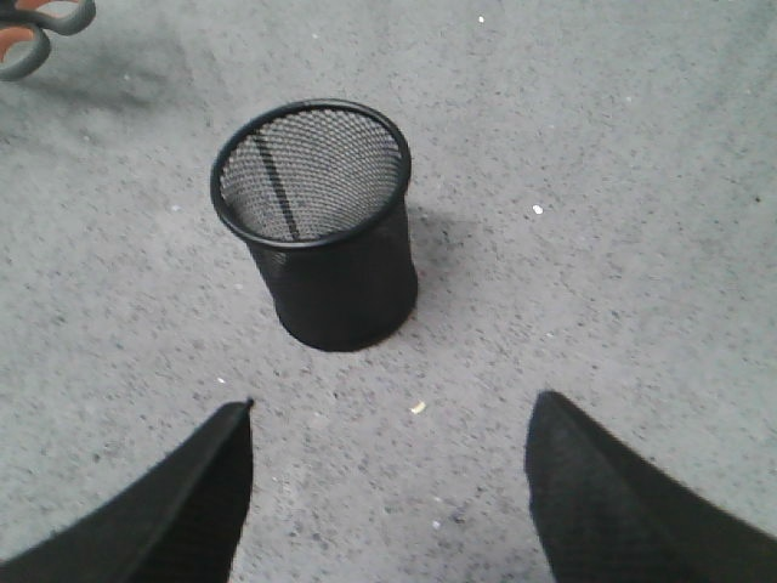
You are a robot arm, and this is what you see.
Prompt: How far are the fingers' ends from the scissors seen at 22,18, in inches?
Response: roughly 16.0 in

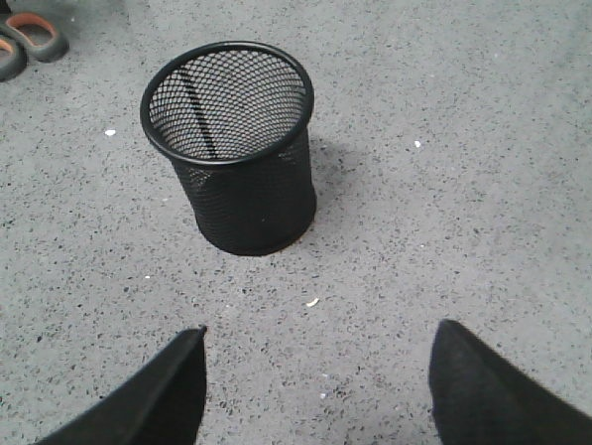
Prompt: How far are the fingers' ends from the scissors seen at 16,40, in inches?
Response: roughly 17.6 in

